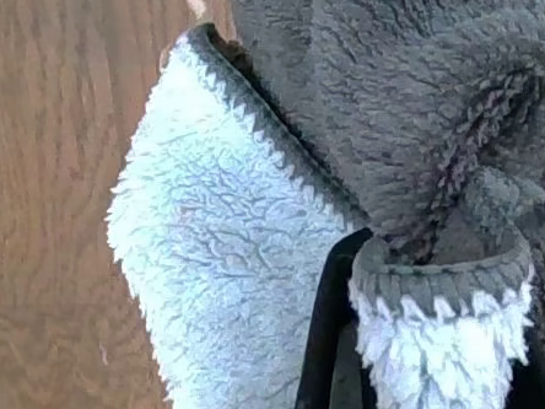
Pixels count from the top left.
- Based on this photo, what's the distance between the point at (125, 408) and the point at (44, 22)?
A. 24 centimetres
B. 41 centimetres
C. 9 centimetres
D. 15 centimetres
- A.
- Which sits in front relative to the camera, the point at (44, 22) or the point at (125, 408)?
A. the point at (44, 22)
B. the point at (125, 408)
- A.
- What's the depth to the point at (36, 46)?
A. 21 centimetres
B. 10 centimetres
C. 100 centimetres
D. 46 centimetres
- D.
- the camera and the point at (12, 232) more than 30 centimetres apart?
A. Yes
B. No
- A.
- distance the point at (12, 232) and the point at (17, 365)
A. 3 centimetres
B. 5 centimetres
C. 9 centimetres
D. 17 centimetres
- C.
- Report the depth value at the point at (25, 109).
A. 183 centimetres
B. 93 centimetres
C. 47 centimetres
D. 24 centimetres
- C.
